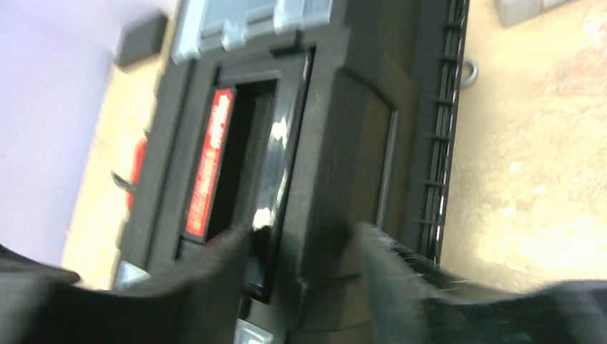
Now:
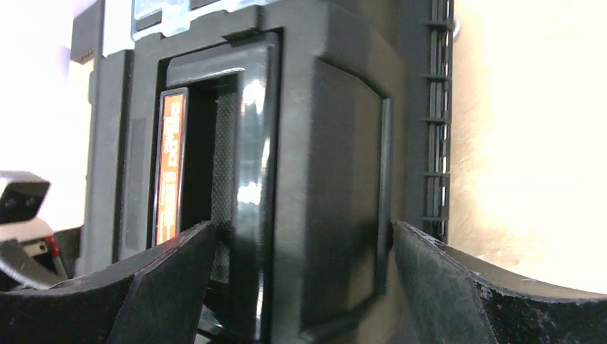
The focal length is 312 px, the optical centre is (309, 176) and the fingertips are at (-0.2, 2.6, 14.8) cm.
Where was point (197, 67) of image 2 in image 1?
[245, 70]
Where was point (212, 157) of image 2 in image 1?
[247, 144]
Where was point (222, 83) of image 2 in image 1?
[263, 87]
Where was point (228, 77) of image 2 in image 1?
[268, 82]
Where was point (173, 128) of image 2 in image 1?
[219, 117]
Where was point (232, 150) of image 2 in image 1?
[262, 140]
